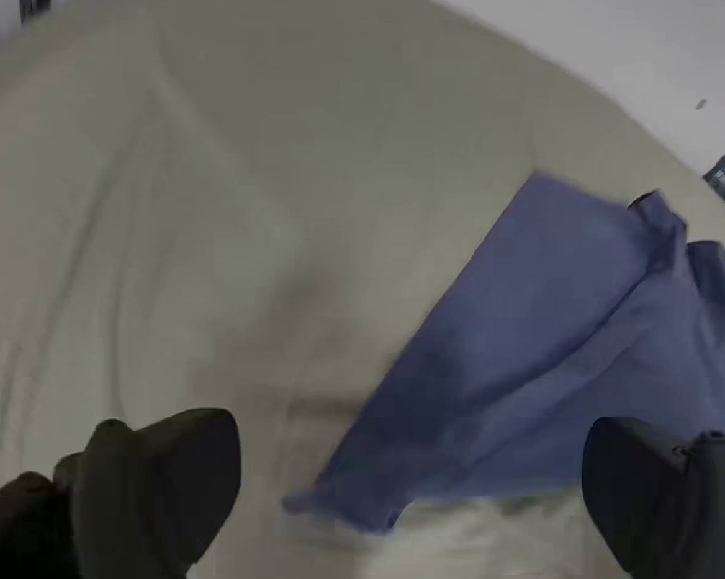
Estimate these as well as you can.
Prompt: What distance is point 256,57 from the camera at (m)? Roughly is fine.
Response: Around 0.34 m.

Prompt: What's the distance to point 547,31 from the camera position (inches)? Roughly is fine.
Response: Around 28 in.

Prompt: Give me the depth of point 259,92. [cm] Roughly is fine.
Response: Around 31 cm.

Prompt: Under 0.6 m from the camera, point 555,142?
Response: Yes.

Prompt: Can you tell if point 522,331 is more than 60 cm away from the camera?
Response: No.

